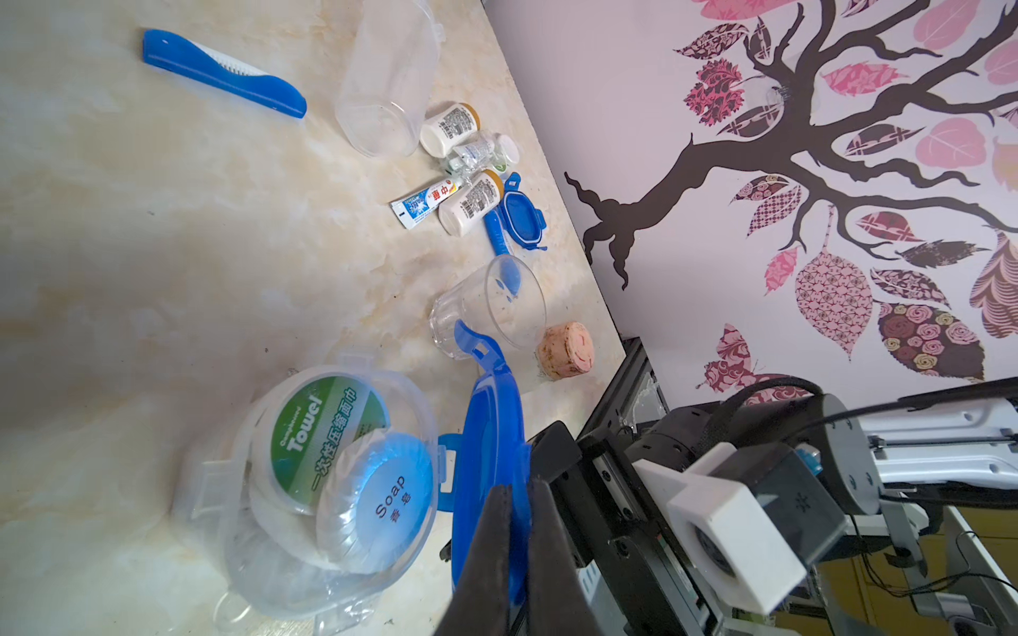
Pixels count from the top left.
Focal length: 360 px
Say how far the round towel tub at (317,430) is from the round soap pack at (386,496). Use cm.
=> 3.3 centimeters.
Quick check: width of the cork at (568,350), in cm?
=> 5.7 centimeters.
how far away is the round towel tub at (317,430) from the camera in this shot
Use cm.
=> 12.3 centimeters.
Distance from camera: which is greater, the cork at (568,350) or the round soap pack at (386,496)?
=> The cork.
